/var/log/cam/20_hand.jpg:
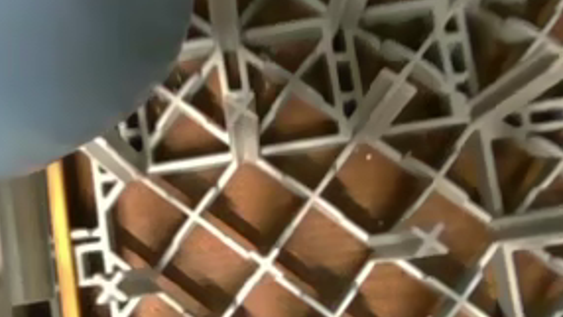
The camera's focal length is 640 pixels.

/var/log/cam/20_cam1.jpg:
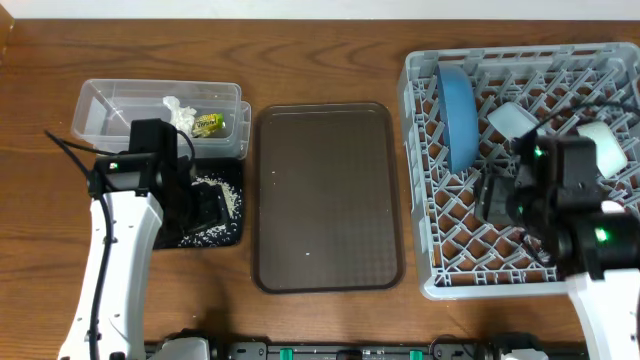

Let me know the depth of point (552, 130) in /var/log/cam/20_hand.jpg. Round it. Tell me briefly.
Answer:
12 in from the camera.
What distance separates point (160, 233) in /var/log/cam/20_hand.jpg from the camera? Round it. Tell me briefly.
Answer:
Roughly 12 in from the viewpoint.
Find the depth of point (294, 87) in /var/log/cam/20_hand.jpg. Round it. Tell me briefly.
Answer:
The depth is 12 in.
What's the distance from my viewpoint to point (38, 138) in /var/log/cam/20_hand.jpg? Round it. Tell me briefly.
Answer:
It's 6 in away.
